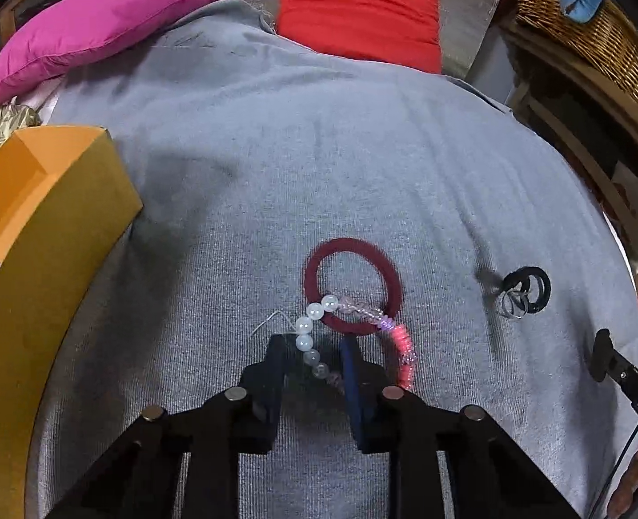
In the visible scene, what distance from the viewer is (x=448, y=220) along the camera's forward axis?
17.6 cm

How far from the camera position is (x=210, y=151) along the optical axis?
187 mm

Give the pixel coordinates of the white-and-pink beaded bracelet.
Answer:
(356, 325)

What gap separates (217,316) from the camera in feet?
0.414

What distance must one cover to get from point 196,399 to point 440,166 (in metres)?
0.244

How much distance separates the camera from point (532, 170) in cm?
27.0

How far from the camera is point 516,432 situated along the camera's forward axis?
10.1cm

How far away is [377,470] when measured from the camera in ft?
0.307

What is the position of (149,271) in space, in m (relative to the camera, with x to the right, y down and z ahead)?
(-0.095, 0.006, 0.132)

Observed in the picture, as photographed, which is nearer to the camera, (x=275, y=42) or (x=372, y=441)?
(x=372, y=441)

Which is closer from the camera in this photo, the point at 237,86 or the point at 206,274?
the point at 206,274

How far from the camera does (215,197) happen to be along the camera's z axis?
161 millimetres

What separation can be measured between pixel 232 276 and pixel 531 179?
35.0cm

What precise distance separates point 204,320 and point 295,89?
265mm

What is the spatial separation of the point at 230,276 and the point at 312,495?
0.115 m

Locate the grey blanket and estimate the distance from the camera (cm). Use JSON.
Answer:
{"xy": [310, 167], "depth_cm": 18.6}

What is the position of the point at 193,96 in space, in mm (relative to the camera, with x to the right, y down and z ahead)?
(-137, -183, 242)

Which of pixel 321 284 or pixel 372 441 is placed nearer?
pixel 372 441

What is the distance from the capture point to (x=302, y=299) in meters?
0.134
